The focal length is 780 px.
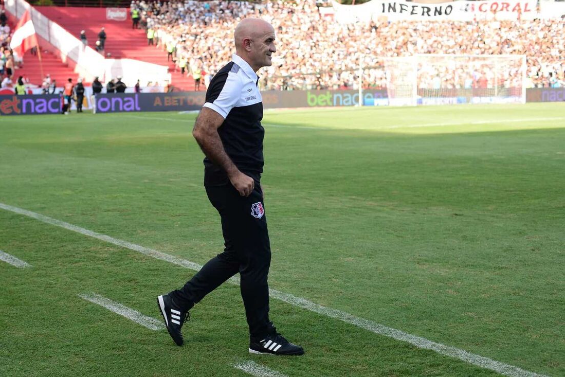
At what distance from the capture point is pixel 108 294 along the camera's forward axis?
565 centimetres

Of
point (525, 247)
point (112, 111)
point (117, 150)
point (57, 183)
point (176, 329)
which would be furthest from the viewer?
point (112, 111)

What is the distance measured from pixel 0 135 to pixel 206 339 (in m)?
19.7

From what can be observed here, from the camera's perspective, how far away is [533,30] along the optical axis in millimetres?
55346

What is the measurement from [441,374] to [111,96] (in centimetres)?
3340

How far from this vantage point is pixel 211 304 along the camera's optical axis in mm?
5434

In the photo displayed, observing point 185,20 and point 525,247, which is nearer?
point 525,247

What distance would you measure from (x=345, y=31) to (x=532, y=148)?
121 ft

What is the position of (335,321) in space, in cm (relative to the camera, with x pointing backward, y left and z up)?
(-497, -34, -84)

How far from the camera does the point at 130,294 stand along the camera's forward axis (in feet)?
18.4

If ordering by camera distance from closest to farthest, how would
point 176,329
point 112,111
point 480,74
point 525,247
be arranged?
point 176,329 < point 525,247 < point 112,111 < point 480,74

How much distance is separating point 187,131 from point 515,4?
133 ft

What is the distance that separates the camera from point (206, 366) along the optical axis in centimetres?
421

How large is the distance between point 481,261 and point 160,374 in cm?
342

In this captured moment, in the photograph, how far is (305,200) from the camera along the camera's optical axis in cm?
1023

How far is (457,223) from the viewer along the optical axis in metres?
8.35

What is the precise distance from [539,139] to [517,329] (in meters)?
15.3

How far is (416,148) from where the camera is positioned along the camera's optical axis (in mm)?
16985

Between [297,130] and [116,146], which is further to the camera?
[297,130]

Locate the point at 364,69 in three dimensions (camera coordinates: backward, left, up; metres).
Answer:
(-45.41, -4.77, 6.89)

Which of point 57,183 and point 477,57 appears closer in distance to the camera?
point 57,183

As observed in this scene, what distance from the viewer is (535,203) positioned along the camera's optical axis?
9.59 m

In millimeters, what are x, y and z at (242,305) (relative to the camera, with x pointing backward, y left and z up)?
(-5379, 272, -802)
